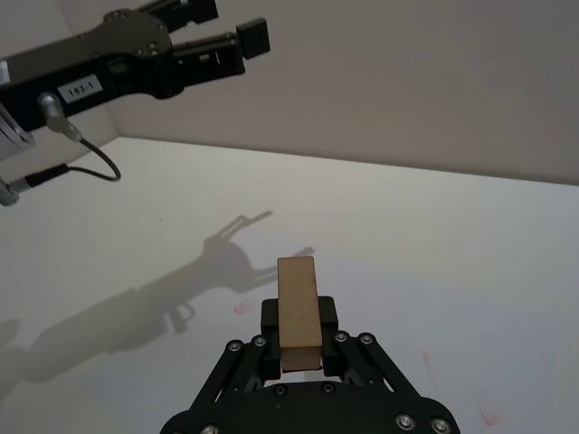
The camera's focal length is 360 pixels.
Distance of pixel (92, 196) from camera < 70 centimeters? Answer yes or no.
yes
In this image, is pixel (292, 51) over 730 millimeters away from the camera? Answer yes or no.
no
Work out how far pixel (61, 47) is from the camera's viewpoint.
It's 20.2 centimeters away.
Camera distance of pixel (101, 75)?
19.6 centimeters or so.
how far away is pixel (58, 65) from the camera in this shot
18.9 centimeters, roughly.
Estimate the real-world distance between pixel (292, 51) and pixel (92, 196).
Somewhere around 36.4 centimeters.
